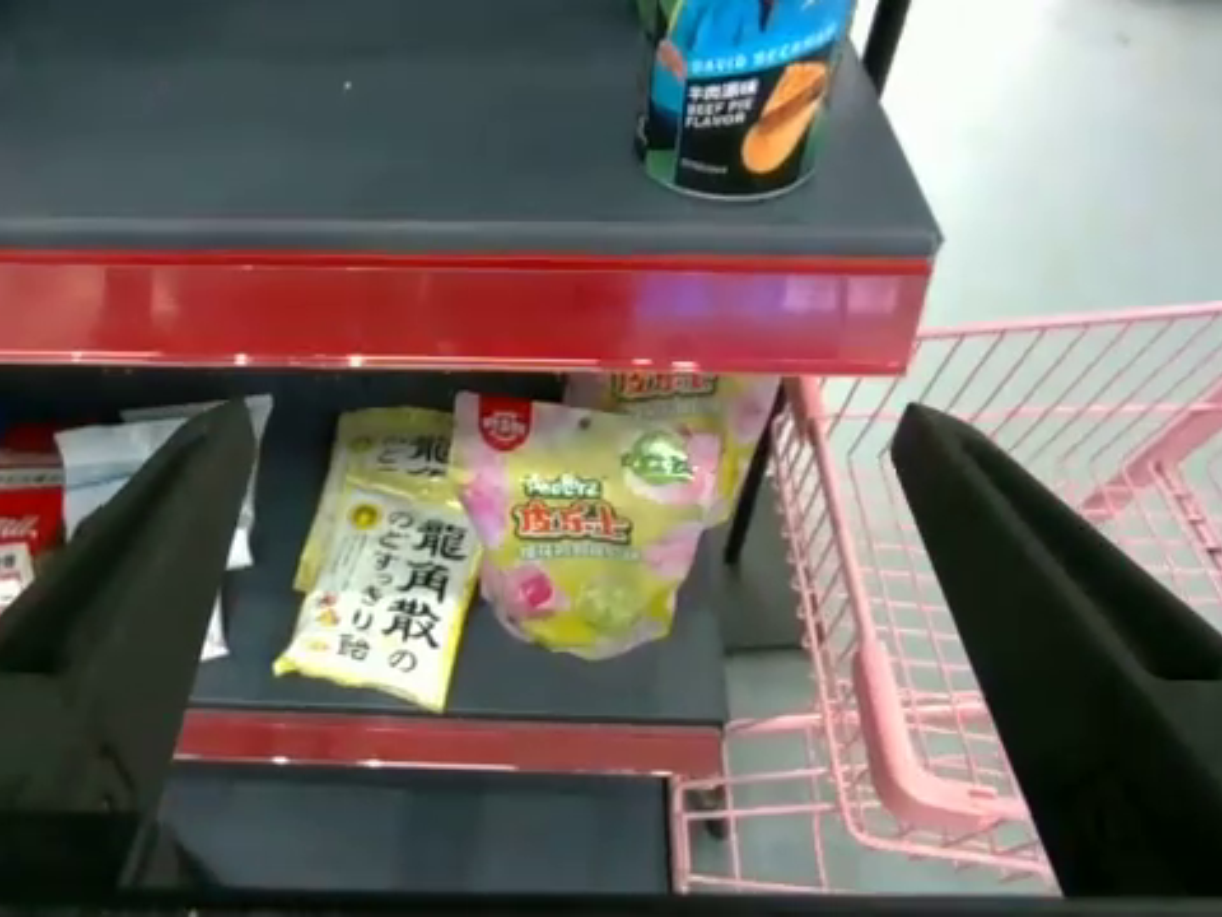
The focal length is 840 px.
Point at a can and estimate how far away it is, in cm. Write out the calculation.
Pixel: (739, 52)
Edge pixels: (645, 99), (826, 99)
Size in pixels = 826 − 645 = 181 px
Actual size ≈ 5.7 cm
Distance = focal length × actual size / size in pixels = 840 × 5.7 / 181 = 26.5 cm
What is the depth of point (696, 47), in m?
0.251
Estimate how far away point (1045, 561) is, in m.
0.090
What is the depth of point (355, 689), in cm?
61.7
